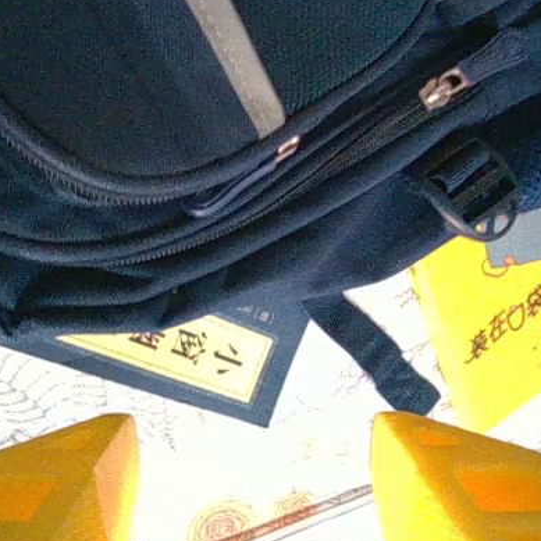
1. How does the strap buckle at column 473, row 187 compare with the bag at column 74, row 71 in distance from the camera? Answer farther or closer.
farther
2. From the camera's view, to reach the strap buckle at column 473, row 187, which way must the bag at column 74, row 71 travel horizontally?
right
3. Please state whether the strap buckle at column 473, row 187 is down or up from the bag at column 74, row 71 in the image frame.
down
